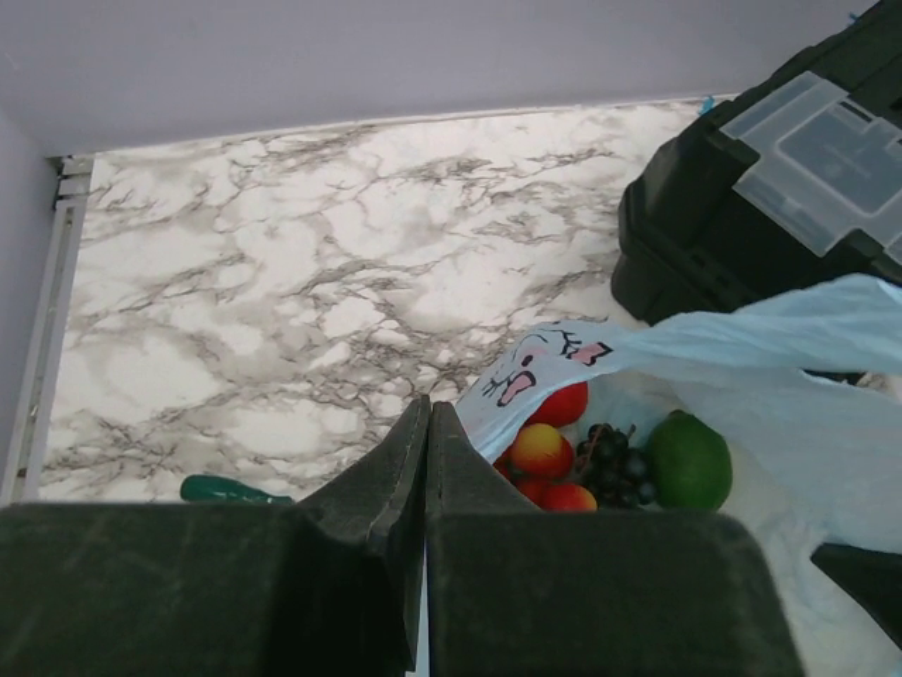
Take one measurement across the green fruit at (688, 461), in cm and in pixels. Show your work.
True size ~ 5.8 cm
Endpoints: (650, 461), (730, 461)
Apparent size = 730 - 650 = 80 px
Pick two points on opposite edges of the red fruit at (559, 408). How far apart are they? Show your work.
True size ~ 5.2 cm
Endpoints: (533, 422), (587, 395)
Apparent size = sqrt((587 - 533)**2 + (422 - 395)**2) = 60 px
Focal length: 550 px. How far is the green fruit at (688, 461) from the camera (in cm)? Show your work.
Depth = focal length * true size / apparent size = 550 * 5.8 / 80 = 39.9 cm
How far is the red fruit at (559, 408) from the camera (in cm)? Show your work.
Depth = focal length * true size / apparent size = 550 * 5.2 / 60 = 47.7 cm
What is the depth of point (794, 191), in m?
0.343
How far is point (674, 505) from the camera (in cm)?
41.7
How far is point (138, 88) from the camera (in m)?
0.571
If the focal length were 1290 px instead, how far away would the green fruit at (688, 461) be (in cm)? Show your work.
Depth = focal length * true size / apparent size = 1290 * 5.8 / 80 = 93.5 cm
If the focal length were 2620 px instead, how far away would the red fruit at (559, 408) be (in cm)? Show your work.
Depth = focal length * true size / apparent size = 2620 * 5.2 / 60 = 227.1 cm
